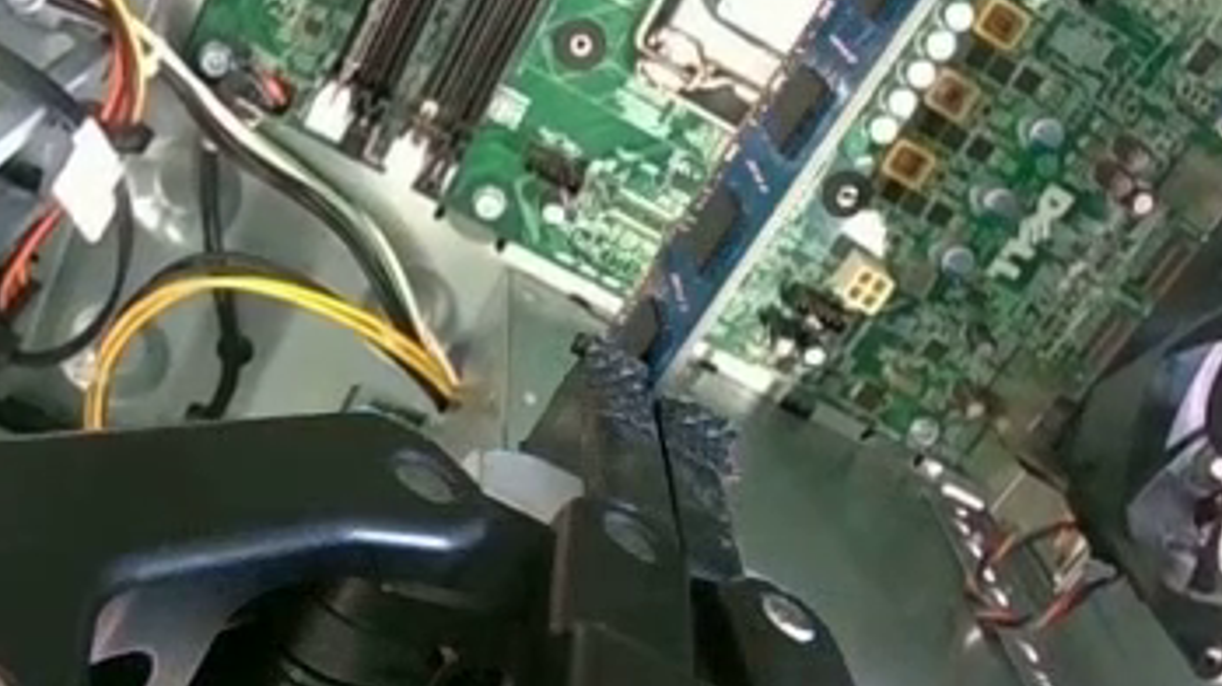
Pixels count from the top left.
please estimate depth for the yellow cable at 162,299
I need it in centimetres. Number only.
32.1
